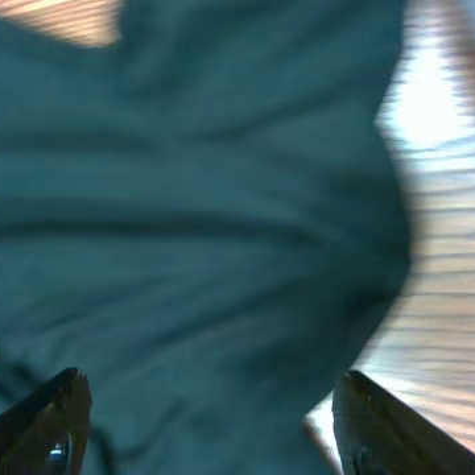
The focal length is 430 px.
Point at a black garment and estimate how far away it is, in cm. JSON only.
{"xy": [115, 209], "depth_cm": 25.9}
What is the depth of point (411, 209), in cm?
20.4
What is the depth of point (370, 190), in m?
0.21
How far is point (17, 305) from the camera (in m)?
0.30
